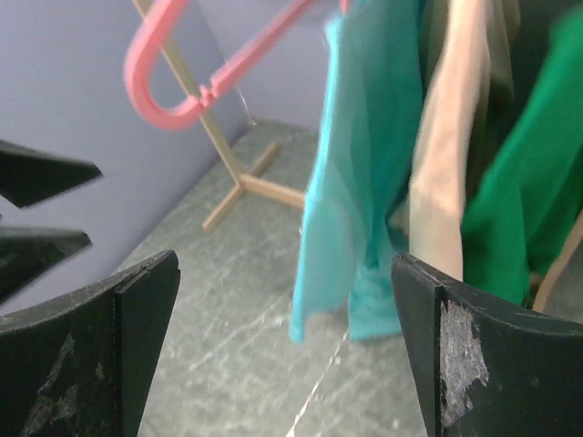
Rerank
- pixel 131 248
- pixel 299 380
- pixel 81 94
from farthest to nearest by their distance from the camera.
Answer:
pixel 131 248
pixel 81 94
pixel 299 380

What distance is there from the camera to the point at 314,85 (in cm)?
78.3

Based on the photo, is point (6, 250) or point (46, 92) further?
point (46, 92)

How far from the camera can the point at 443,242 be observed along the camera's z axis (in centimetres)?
22.9

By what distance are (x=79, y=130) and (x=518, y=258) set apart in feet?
2.384

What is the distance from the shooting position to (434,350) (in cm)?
11.0

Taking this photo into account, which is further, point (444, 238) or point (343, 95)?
point (343, 95)

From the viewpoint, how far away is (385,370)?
513 mm

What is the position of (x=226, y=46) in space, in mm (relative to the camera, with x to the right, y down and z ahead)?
(-170, -399, 840)

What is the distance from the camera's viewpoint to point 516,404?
72 mm

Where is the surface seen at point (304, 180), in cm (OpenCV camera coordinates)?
(1.4, -7.8, 79.1)

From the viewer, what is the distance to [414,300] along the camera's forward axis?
128 mm

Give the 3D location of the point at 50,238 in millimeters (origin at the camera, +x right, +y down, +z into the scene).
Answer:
(-160, 15, 228)

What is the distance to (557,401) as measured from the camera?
6.1 centimetres

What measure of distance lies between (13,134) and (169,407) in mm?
516

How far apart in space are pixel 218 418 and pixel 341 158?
1.490ft

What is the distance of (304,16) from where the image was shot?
0.663m

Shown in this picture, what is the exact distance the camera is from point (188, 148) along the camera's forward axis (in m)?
0.874

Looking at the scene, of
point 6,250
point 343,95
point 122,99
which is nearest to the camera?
point 6,250

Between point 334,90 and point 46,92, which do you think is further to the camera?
point 46,92

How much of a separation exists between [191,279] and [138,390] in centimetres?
60.7

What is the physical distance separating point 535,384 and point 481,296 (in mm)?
32

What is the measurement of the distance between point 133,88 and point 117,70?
50.7cm
